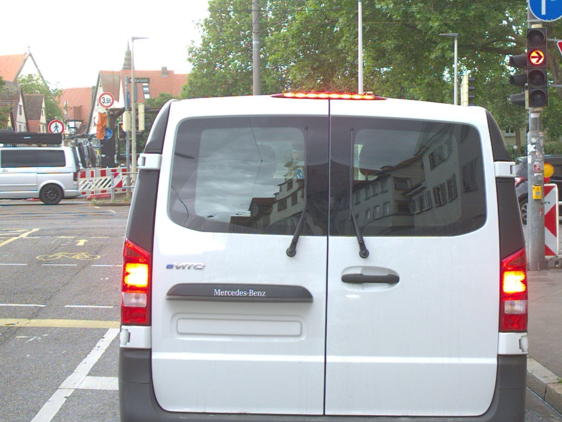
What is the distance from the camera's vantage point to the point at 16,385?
9.07 meters

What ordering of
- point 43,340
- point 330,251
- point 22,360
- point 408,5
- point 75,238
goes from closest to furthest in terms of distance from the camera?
point 330,251
point 22,360
point 43,340
point 75,238
point 408,5

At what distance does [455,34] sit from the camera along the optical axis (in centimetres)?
4161

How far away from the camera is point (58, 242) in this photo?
22.3 m

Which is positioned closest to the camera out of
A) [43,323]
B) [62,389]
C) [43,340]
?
[62,389]

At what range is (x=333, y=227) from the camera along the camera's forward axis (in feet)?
18.0

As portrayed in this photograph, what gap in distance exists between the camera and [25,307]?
13283 mm

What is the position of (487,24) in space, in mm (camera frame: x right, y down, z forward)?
(6919, -6190, 42682)

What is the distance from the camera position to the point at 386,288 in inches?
214

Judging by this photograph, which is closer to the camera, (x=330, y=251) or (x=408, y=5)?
(x=330, y=251)

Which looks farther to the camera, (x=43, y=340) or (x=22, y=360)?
(x=43, y=340)

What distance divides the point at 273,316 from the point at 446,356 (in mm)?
755

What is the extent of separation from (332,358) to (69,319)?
7.40 metres

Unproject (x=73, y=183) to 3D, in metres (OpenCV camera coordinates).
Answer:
(-6.71, -0.86, 41.53)

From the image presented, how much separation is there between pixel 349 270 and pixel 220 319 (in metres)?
0.60

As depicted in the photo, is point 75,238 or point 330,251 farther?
point 75,238

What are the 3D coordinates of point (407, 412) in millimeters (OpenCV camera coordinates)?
(539, 851, 5447)

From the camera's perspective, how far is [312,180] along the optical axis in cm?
539

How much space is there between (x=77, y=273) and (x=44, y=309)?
12.3ft

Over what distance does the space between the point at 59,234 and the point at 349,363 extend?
20098 mm

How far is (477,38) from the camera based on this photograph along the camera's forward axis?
1923 inches

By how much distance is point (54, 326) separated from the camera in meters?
12.0

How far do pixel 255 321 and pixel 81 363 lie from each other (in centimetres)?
474
